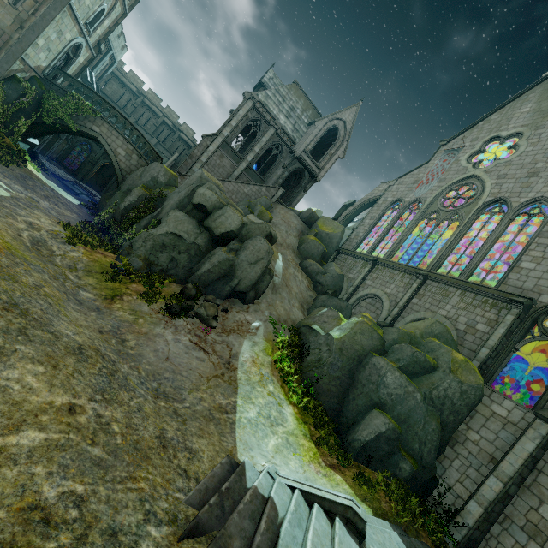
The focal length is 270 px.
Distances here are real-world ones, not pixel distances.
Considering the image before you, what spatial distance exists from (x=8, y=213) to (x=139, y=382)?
33.3 ft

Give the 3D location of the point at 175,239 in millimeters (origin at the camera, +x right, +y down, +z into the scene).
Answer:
(-5820, -2059, 16266)

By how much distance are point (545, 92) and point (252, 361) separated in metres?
30.3

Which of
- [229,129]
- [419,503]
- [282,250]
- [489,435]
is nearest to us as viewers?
[419,503]

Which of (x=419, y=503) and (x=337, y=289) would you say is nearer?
(x=419, y=503)

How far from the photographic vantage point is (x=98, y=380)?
6.38 m

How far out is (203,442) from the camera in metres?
7.20

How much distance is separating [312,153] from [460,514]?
35771mm

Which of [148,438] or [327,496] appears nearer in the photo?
[148,438]

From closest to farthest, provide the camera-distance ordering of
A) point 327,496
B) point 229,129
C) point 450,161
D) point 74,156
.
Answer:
1. point 327,496
2. point 450,161
3. point 229,129
4. point 74,156

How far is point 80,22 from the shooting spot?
1902 cm

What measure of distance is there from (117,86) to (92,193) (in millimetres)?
16670

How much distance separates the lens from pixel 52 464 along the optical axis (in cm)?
416

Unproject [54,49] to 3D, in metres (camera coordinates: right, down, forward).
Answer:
(-15.22, -15.57, 18.98)

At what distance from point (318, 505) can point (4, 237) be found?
12.8m

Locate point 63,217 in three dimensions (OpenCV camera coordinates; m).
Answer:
(-13.08, -3.49, 17.05)

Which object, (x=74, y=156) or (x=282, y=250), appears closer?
(x=282, y=250)

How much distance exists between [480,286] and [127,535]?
18.5 metres

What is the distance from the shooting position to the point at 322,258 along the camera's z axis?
26016mm

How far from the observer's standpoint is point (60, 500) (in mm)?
3779

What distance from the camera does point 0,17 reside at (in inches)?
635

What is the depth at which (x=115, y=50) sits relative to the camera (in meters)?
31.6

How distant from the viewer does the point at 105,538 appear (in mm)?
3641
